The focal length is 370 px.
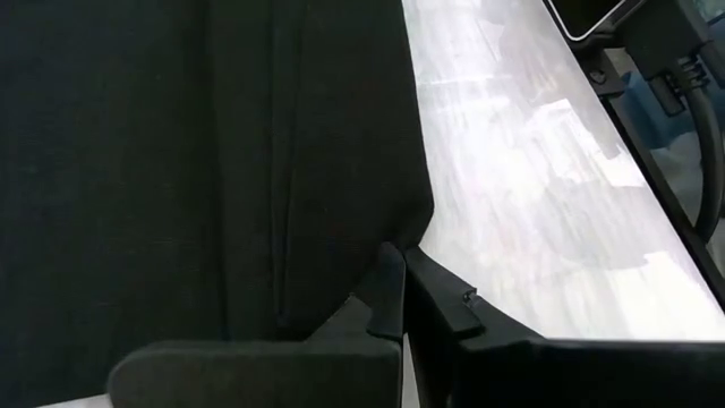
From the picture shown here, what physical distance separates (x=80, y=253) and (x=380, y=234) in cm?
9.0

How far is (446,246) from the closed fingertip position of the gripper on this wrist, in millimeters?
22

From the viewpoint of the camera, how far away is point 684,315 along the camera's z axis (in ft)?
0.42

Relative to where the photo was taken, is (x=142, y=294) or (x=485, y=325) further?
(x=142, y=294)

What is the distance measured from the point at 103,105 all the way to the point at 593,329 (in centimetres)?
17.9

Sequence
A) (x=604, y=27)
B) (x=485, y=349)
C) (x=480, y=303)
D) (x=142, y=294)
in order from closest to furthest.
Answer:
(x=485, y=349) < (x=480, y=303) < (x=142, y=294) < (x=604, y=27)

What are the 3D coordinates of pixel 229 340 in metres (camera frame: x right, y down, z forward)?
(-0.040, 0.039, 0.107)

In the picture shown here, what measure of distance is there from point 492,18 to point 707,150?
0.322 feet

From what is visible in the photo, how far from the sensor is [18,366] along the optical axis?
0.317 feet

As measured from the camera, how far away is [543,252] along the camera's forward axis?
12.6 cm

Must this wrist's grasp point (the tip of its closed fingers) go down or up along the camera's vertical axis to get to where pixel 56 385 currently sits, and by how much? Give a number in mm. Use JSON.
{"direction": "down", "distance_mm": 29}

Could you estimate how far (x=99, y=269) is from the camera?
106mm

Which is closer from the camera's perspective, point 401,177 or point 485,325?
point 485,325

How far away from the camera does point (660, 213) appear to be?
5.43 inches

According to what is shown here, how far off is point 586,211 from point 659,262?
3.2 cm

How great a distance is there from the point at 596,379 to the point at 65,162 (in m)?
0.14

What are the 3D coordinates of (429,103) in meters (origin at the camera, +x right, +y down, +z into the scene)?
(0.024, -0.039, 0.139)

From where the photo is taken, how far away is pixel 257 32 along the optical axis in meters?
0.14

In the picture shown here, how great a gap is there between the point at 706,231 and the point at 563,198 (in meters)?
0.06

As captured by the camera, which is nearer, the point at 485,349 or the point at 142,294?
the point at 485,349

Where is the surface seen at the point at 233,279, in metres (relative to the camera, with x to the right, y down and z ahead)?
(-0.040, 0.022, 0.111)

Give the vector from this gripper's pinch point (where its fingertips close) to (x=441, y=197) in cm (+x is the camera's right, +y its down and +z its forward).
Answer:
(1.6, -2.2, 1.8)

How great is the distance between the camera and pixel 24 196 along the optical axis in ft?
0.36

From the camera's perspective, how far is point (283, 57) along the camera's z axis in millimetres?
133

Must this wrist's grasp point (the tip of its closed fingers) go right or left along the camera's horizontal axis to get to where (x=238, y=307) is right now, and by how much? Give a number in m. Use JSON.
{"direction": "left", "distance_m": 0.048}

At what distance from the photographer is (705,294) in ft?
0.43

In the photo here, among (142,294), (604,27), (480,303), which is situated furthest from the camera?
(604,27)
